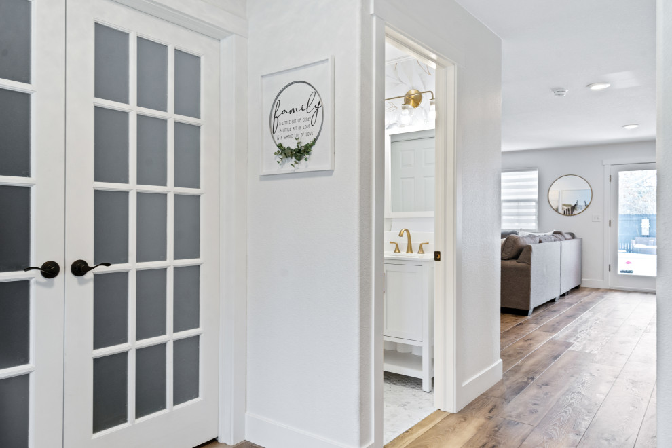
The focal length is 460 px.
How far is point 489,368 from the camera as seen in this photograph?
3.01 meters

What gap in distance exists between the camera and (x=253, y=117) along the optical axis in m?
2.28

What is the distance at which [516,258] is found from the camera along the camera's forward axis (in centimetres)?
550

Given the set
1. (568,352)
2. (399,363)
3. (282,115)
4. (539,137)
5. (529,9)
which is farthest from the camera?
(539,137)

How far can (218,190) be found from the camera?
2232 millimetres

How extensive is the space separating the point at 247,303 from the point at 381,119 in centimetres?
110

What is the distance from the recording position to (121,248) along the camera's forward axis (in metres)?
1.89

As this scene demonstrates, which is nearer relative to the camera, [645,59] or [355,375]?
[355,375]

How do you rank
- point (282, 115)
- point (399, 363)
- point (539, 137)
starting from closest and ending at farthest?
1. point (282, 115)
2. point (399, 363)
3. point (539, 137)

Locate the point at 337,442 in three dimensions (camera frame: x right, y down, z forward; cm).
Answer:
(0, 93, 197)

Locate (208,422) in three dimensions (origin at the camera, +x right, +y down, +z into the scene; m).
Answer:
(-0.61, 0.94, 2.19)

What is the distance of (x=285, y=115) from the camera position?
216 cm

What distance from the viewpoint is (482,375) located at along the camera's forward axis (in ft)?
9.56

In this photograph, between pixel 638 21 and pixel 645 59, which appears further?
pixel 645 59

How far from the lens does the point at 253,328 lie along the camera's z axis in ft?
7.45

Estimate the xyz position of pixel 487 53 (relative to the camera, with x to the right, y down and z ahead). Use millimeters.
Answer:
(988, -1112, 3004)

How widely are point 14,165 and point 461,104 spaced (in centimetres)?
219

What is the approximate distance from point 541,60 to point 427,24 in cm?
168

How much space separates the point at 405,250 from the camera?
3516 millimetres

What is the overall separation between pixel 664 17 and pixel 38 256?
1.99 meters

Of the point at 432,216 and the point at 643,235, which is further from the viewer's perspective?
the point at 643,235

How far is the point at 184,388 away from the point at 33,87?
1377 mm

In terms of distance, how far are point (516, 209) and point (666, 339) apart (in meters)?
7.64
